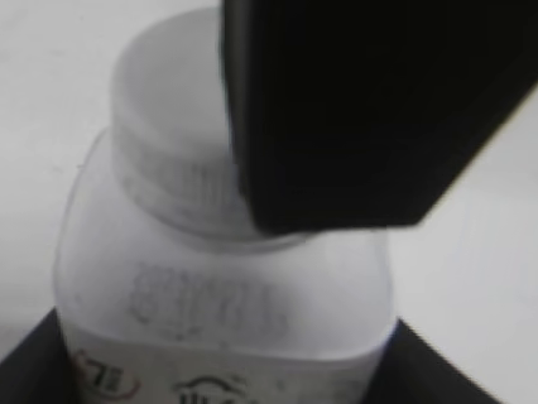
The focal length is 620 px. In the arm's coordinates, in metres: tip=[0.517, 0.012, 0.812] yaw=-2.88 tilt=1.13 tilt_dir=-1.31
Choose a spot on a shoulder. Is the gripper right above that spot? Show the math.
Shoulder: at (207, 304)
Going straight down, the gripper lands at: (218, 347)
Offset right in the image: about -0.002 m
Offset up in the image: about -0.012 m (measured in the arm's xy plane; from this camera angle, the point appears above the landing spot)
Image right, in the arm's axes = (cos(yaw), sin(yaw)) = (cos(-2.88), sin(-2.88)) = (-0.966, -0.259)
Image up, in the arm's axes = (-sin(yaw), cos(yaw)) = (0.259, -0.966)
Move = offset right * image right + offset up * image up = -0.002 * (-0.966, -0.259) + (-0.012) * (0.259, -0.966) = (-0.001, 0.012) m
Target = tip + move = (0.517, 0.012) + (-0.001, 0.012) = (0.516, 0.024) m
Distance to move = sqrt((-0.001)^2 + 0.012^2) = 0.012 m
Lined up (within 0.02 m)? 0.012 < 0.02, so yes
